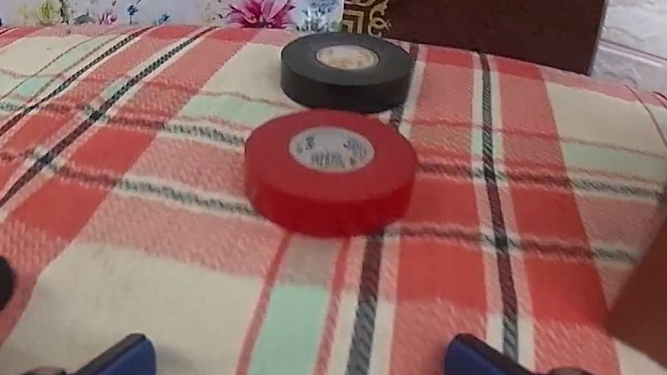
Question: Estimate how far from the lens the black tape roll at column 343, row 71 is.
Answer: 28.0 cm.

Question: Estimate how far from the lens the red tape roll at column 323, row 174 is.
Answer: 20.5 cm.

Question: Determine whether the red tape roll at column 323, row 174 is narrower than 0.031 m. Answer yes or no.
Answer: No.

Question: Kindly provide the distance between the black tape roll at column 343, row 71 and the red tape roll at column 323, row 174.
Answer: 9.9 cm.

